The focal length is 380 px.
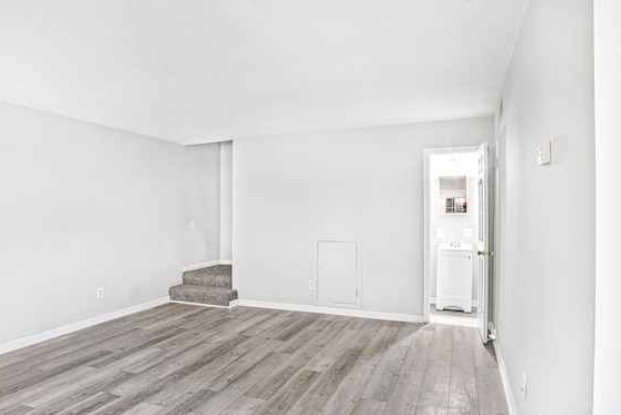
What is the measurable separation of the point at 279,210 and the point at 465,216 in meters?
2.76

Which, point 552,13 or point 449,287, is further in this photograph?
point 449,287

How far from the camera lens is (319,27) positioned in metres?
2.27

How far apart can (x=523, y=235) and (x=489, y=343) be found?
2.32m

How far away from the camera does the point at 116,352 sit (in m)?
3.70

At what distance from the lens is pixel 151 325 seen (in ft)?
15.0

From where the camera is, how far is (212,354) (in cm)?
363

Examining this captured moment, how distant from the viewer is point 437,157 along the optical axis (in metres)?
5.70

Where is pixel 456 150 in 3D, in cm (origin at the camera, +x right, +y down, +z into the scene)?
(174, -67, 453)

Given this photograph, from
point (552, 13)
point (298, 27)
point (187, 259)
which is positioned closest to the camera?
point (552, 13)

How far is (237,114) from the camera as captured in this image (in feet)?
14.0

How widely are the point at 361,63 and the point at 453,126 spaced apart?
2.18 m

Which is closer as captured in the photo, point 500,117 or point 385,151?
point 500,117

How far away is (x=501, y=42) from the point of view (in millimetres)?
2501

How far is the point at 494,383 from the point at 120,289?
4.37m

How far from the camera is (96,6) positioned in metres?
2.02

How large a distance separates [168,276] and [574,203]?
552cm

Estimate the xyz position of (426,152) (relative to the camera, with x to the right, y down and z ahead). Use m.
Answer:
(1.41, -0.66, 4.62)

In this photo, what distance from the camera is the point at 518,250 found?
7.63 feet

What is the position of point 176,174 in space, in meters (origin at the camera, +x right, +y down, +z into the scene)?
(-2.07, -0.51, 5.85)

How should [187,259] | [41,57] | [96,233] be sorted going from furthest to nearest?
[187,259], [96,233], [41,57]

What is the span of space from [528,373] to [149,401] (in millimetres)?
2478

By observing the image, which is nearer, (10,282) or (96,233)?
(10,282)
